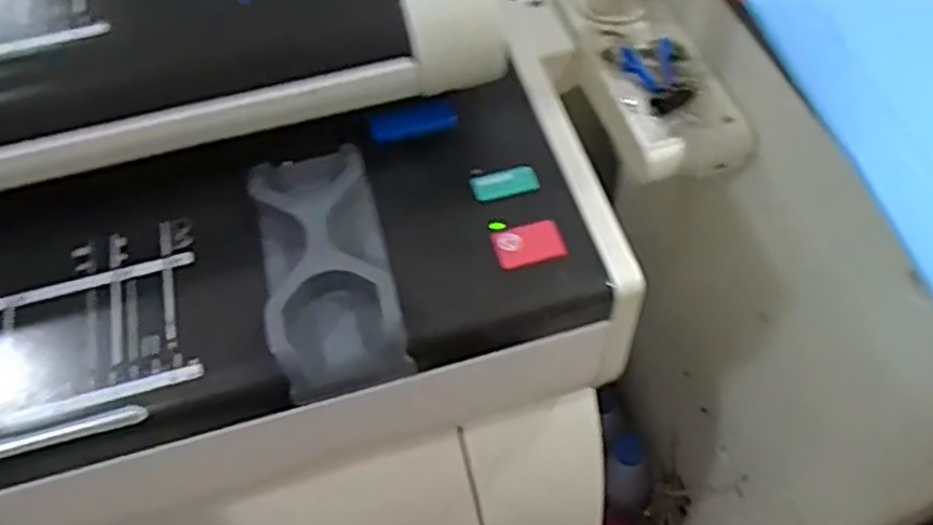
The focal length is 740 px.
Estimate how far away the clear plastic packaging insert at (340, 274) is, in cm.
38.1
